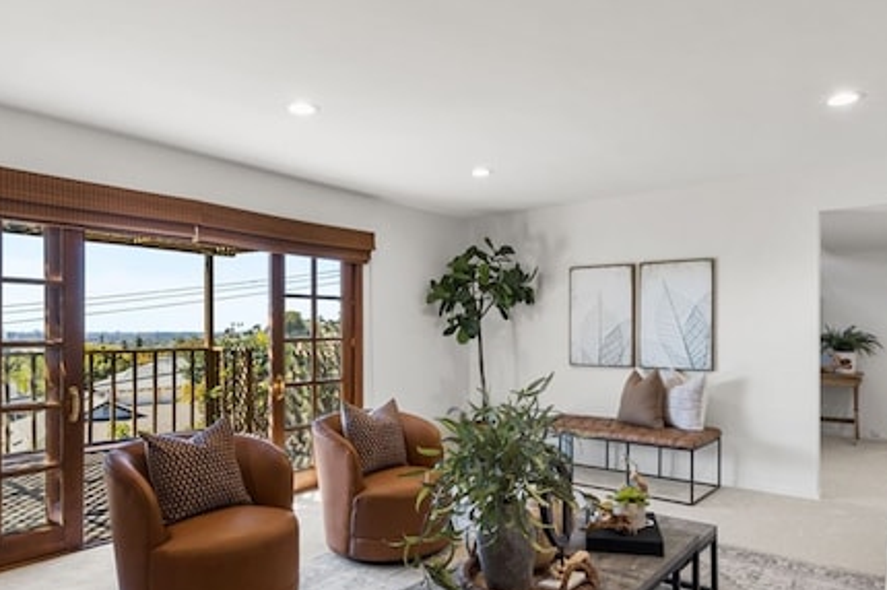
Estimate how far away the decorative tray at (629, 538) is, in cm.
238.5
